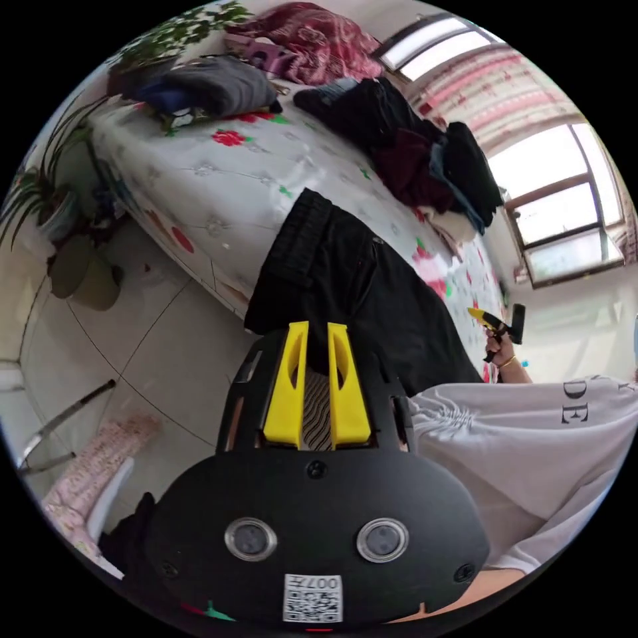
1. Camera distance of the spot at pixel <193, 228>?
229 millimetres
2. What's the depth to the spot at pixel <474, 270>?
816 millimetres
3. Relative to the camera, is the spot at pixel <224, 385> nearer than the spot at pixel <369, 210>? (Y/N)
N
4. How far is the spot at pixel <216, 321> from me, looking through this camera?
822 millimetres
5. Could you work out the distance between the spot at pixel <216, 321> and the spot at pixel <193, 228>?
684 millimetres
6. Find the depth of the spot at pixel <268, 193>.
246 millimetres
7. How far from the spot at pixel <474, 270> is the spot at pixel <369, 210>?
871 millimetres
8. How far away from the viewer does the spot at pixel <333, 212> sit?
236 millimetres
